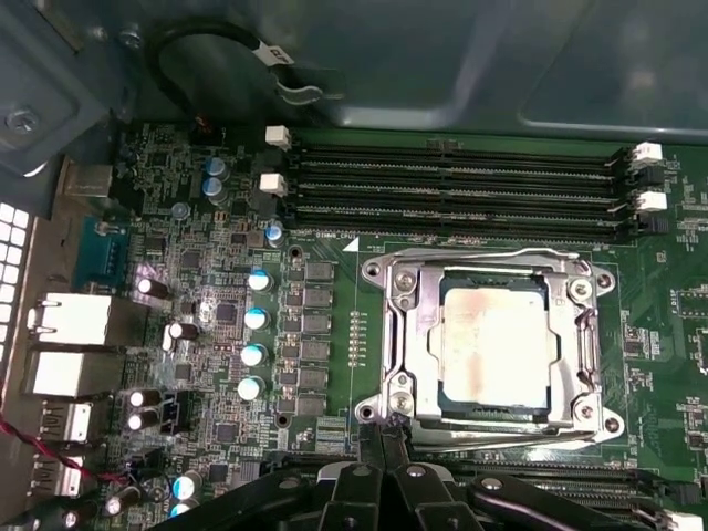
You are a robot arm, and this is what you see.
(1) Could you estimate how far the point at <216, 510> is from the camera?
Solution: approximately 9.2cm
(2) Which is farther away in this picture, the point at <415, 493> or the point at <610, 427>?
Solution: the point at <610, 427>
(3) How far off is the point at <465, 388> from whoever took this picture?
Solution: approximately 16.5cm
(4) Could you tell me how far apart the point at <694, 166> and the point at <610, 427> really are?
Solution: approximately 12.0cm
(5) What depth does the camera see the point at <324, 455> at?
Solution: approximately 16.7cm
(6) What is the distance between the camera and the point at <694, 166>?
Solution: approximately 19.1cm
